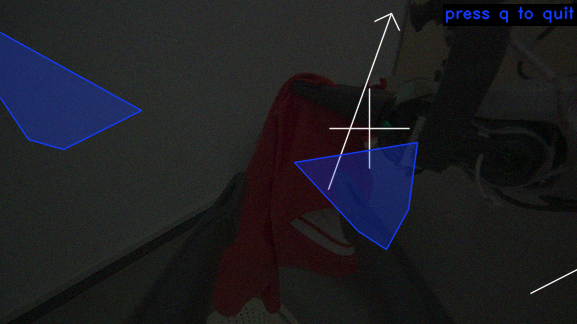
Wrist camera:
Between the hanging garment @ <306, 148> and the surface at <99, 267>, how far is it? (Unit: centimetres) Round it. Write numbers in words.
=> sixty-eight centimetres
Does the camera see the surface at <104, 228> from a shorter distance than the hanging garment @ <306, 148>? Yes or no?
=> no
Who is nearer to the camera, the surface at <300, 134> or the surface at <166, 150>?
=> the surface at <300, 134>
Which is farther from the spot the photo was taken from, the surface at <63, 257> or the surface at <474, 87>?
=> the surface at <63, 257>
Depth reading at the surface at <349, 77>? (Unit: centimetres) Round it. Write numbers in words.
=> one hundred thirteen centimetres
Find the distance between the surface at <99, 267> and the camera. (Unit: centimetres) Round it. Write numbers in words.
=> fifty-five centimetres
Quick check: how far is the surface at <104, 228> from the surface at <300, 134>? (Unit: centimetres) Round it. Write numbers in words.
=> sixty-two centimetres
